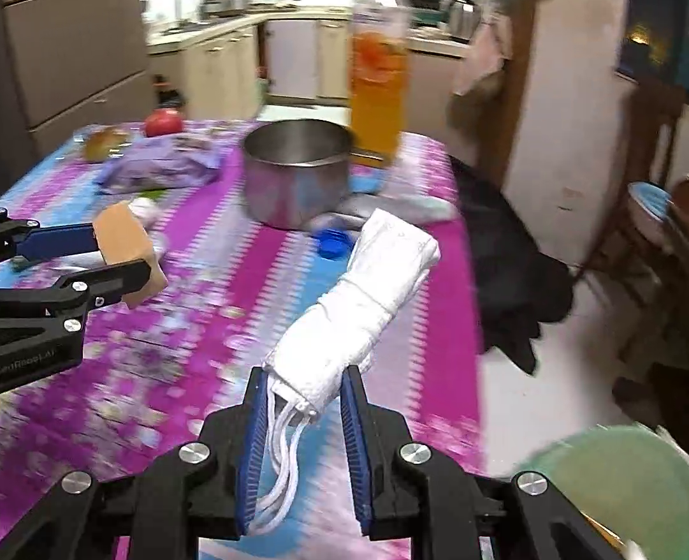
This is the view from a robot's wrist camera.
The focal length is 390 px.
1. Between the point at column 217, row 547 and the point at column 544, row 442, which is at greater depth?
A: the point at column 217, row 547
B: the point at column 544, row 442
B
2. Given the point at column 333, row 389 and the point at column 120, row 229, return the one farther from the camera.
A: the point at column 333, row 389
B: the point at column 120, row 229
B
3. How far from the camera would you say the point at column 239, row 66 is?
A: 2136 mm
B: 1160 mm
A
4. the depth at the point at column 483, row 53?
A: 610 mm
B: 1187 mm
B
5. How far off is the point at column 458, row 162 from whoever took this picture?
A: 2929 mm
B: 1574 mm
B
